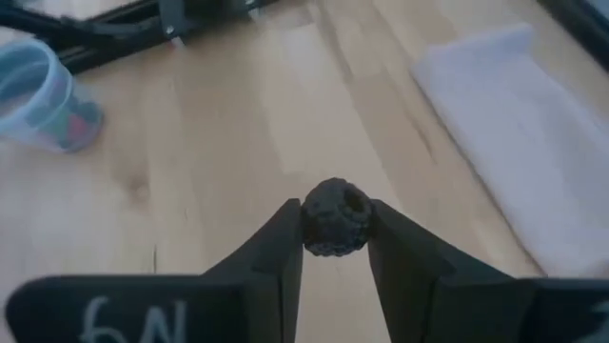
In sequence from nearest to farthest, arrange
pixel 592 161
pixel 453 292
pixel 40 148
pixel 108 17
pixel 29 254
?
pixel 453 292
pixel 592 161
pixel 29 254
pixel 40 148
pixel 108 17

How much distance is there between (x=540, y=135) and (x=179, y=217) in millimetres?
341

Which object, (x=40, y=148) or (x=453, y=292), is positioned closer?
(x=453, y=292)

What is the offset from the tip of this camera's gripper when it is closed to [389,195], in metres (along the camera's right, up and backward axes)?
(0.068, -0.005, -0.171)

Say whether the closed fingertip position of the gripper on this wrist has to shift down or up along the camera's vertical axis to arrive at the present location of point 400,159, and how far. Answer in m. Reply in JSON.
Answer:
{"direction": "up", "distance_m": 0.028}

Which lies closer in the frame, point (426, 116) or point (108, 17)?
point (426, 116)

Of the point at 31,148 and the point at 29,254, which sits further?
the point at 31,148

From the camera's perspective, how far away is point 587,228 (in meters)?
0.231

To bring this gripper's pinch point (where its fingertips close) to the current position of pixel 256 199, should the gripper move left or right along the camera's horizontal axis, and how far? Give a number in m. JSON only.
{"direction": "left", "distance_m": 0.056}

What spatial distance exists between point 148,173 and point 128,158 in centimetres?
3.6

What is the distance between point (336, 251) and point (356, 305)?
176mm

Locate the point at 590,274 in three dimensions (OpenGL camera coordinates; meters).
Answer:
(0.213, -0.078, -0.227)

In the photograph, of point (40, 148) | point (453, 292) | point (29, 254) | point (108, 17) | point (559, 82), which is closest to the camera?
point (453, 292)

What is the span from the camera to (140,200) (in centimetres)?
32.3

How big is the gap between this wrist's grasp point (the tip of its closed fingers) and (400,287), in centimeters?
3.9

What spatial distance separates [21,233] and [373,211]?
1.332 feet

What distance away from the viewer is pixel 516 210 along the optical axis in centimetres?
24.8

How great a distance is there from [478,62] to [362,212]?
0.918 ft

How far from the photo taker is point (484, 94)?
0.290 m

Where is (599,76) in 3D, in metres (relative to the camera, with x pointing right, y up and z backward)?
(0.281, 0.088, -0.290)

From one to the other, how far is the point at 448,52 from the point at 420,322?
0.303m

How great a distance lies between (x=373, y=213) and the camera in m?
0.097

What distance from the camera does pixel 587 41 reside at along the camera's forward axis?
0.303 metres

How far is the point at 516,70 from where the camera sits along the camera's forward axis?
11.57 inches

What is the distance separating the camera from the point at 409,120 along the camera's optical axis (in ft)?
1.003

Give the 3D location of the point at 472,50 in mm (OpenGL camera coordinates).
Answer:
(166, 116, -300)

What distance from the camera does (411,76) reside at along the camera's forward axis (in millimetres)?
324
